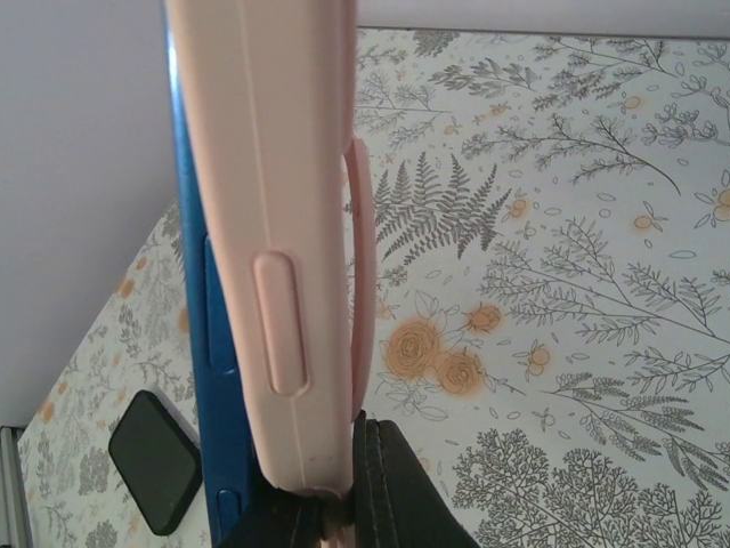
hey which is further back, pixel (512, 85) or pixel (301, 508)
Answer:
Pixel (512, 85)
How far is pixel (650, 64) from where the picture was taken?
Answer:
33.1 cm
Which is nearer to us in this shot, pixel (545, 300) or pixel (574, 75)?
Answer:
Pixel (545, 300)
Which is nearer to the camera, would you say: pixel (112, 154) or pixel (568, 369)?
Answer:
Pixel (568, 369)
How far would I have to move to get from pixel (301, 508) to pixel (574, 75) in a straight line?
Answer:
37.8 cm
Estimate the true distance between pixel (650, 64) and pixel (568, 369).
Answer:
21.0 cm
